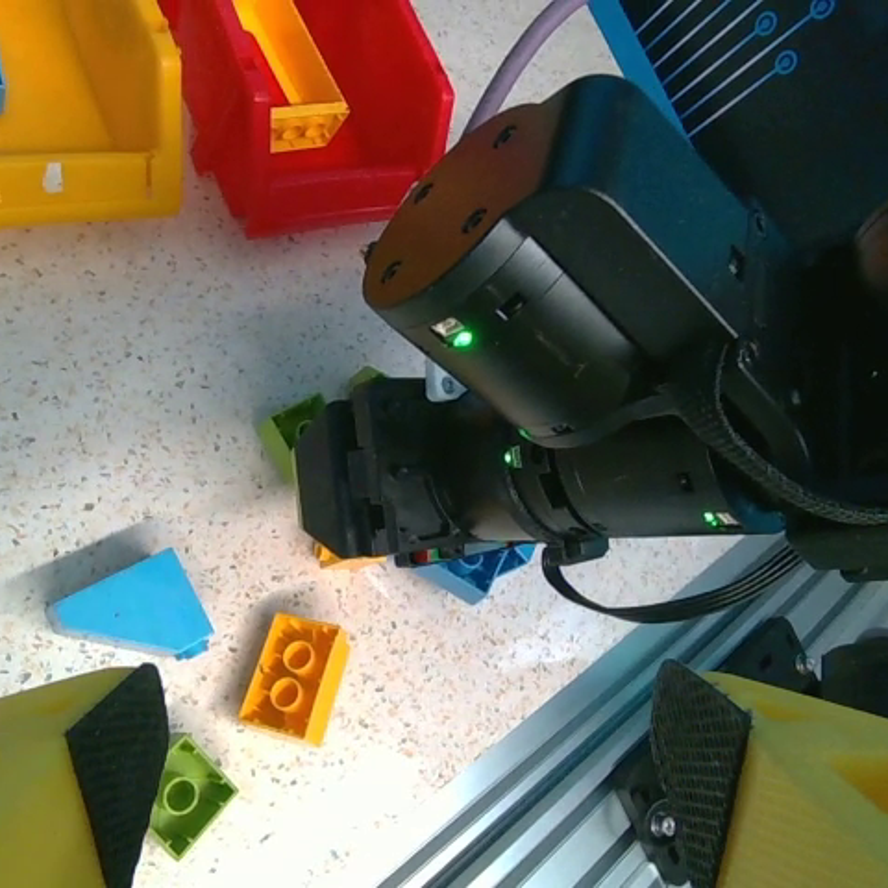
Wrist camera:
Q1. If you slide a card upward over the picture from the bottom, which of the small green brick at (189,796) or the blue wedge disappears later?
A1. the blue wedge

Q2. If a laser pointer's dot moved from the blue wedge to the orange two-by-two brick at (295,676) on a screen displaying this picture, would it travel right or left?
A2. right

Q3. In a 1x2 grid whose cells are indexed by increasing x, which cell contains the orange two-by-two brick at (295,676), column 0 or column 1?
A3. column 0

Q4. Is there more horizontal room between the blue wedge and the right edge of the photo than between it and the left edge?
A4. yes

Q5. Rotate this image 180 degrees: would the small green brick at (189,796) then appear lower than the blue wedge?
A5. no

